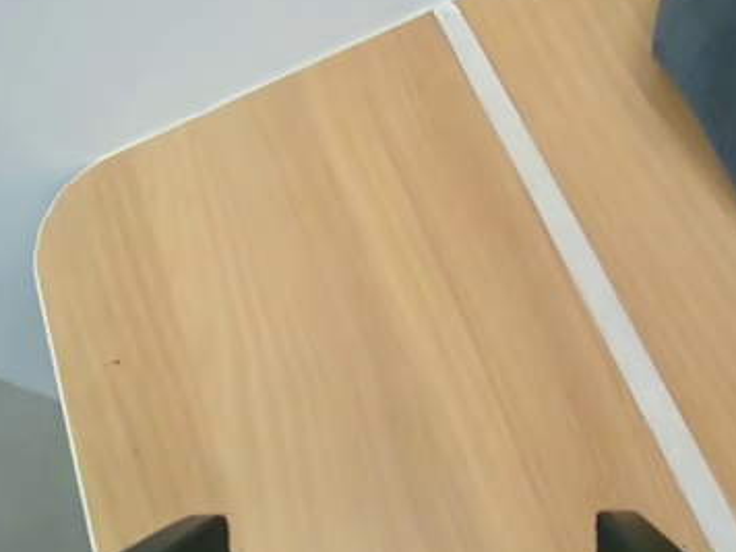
Checking: how far is pixel (656, 474) from my camera right now? A rough figure will do.
=> ~27 cm
Give me the depth of pixel (404, 3). A rough figure will do.
=> ~38 cm
Check whether the distance from the camera to pixel (505, 519) exceeds 10 cm.
=> yes
